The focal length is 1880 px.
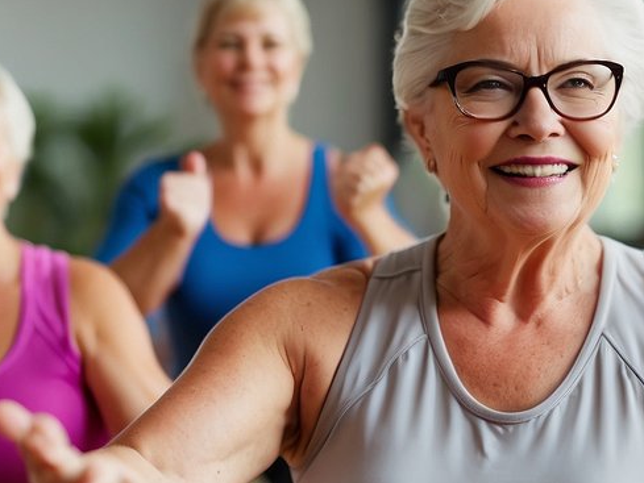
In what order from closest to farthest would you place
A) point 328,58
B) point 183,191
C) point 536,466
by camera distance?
point 536,466
point 183,191
point 328,58

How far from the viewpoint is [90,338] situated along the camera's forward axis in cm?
237

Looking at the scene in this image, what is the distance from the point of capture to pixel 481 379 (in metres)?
1.64

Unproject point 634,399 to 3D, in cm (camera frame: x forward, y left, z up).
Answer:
(160, -27, -14)

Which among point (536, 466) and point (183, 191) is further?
point (183, 191)

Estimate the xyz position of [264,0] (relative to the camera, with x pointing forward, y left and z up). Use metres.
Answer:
(3.56, 0.11, 0.45)

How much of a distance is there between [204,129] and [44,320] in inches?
327

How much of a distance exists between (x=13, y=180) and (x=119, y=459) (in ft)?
3.71

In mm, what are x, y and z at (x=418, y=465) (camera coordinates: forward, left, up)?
(1589, -82, -190)

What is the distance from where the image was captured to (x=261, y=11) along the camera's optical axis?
355 cm

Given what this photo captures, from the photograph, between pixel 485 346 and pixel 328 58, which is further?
pixel 328 58

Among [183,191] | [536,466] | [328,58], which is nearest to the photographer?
[536,466]

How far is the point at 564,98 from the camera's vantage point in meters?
1.62

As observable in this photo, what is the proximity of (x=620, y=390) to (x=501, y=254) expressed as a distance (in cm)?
17

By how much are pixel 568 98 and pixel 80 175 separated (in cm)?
816

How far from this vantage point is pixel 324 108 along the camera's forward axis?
391 inches

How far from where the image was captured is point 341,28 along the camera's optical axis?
387 inches

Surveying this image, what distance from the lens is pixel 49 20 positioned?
995 cm

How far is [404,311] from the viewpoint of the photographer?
1680mm

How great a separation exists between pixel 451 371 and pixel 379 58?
318 inches

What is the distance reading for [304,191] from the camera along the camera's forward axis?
3.48 m

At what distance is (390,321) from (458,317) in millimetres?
63

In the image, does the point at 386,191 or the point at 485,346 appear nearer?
the point at 485,346
